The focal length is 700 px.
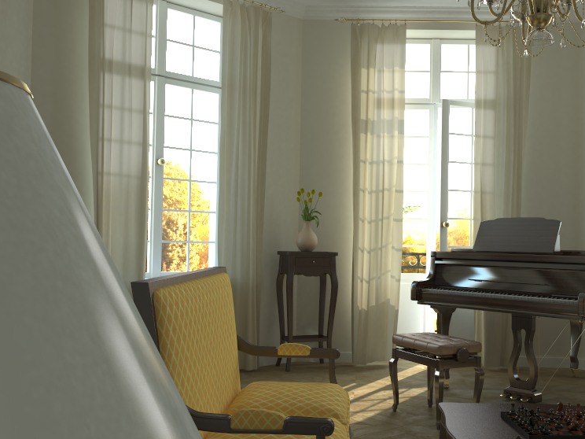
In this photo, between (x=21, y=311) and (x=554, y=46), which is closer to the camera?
(x=21, y=311)

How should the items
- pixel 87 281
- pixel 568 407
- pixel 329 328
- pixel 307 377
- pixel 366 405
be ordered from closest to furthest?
pixel 87 281, pixel 568 407, pixel 366 405, pixel 307 377, pixel 329 328

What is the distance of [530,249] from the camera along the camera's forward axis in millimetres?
5172

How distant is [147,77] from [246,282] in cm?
201

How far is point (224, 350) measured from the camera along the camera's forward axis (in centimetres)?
293

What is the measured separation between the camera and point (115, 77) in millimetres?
5703

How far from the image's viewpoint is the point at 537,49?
6.96m

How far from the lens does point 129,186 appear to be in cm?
568

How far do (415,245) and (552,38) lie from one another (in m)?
4.37

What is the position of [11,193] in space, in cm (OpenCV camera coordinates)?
(-10, -1, 25)

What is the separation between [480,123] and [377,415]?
3277mm

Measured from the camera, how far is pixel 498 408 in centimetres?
303

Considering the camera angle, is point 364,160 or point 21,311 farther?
point 364,160

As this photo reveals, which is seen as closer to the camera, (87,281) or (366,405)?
(87,281)

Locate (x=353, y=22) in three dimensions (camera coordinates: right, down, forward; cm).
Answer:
(63, -202, 714)

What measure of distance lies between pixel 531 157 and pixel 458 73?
47.6 inches

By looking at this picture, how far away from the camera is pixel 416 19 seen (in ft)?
23.2

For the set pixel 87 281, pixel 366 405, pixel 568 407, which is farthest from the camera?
pixel 366 405

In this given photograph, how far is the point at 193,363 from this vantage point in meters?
2.38

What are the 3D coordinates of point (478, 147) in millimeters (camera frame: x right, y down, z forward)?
(1841, -713, 6814)

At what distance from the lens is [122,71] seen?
572cm

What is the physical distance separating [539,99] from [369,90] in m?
1.73

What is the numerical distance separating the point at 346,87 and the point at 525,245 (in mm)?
2734
